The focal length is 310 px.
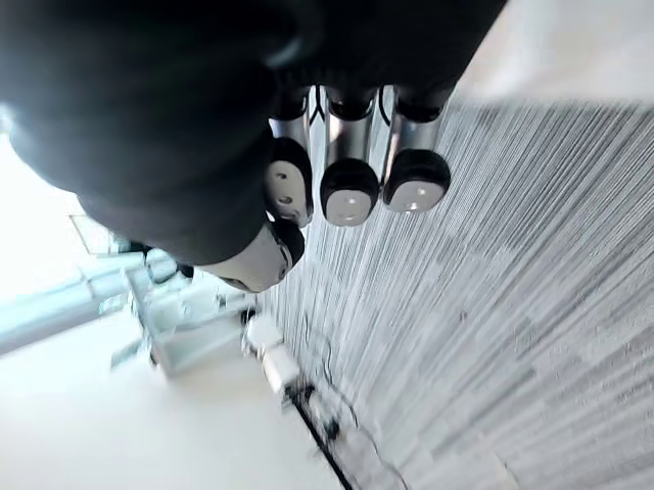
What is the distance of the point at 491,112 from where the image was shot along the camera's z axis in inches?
22.53

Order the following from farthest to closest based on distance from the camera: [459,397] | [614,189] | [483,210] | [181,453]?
[181,453] → [459,397] → [483,210] → [614,189]

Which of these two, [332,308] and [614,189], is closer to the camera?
[614,189]

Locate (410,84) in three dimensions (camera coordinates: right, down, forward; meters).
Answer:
(0.023, -0.043, 0.076)

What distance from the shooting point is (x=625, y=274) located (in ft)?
1.578

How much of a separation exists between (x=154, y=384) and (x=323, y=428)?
113.2cm

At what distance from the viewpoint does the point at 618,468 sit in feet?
1.853

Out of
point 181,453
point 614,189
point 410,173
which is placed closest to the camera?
point 410,173

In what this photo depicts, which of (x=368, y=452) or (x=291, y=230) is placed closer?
(x=291, y=230)

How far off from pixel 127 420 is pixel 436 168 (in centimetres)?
232.8

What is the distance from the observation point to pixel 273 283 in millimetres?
147

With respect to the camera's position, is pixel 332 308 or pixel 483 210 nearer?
pixel 483 210

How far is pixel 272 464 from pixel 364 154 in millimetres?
2050

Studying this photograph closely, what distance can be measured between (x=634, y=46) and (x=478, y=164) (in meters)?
0.410

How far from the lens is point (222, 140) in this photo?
0.247 ft

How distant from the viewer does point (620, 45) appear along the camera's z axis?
22.7cm

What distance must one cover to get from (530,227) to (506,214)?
0.162 feet

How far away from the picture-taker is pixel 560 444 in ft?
2.156

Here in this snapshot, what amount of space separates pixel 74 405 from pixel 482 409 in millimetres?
2256

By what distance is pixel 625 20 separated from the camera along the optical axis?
8.43 inches

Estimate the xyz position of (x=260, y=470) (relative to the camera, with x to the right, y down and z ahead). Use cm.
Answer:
(-32.9, 119.7, 173.0)

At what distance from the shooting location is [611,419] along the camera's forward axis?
55.5 centimetres

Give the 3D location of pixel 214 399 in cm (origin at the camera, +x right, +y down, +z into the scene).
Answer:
(-67.2, 91.7, 198.2)
